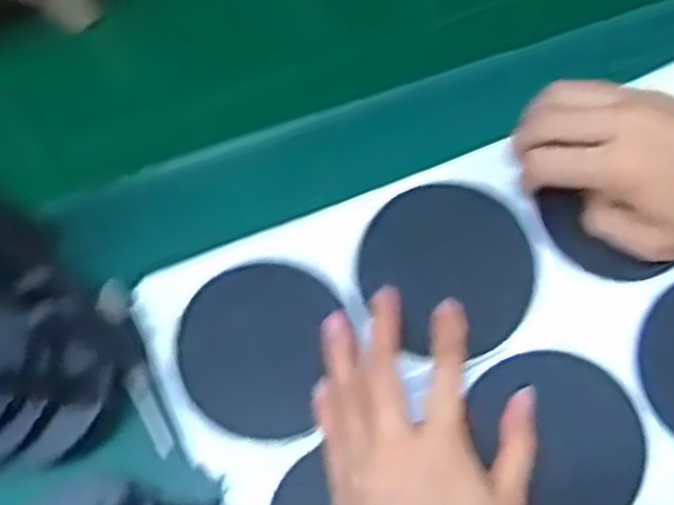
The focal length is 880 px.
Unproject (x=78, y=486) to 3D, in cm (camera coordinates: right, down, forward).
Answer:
(-13.8, 12.8, 49.0)

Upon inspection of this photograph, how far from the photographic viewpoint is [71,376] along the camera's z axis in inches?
19.15

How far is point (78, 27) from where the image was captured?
589 mm

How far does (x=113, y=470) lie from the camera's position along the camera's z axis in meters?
0.493

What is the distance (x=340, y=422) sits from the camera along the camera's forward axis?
1.387 ft

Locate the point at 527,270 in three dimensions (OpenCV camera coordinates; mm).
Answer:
(99, 9, 447)

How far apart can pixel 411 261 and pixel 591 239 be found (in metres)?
0.093

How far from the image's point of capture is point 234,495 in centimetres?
44.6

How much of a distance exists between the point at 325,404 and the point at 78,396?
14.1 cm

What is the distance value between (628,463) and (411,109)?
1.306 feet

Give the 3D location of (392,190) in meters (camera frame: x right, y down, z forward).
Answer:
(0.031, -0.032, 0.478)

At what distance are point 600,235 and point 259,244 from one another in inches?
7.12

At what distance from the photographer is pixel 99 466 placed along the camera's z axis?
1.622 feet

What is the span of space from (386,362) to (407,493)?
6.6 cm

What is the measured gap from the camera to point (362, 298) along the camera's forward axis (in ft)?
1.489

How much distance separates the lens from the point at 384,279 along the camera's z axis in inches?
17.90

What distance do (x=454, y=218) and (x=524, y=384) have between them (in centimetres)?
9.4

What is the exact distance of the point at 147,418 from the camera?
19.70 inches
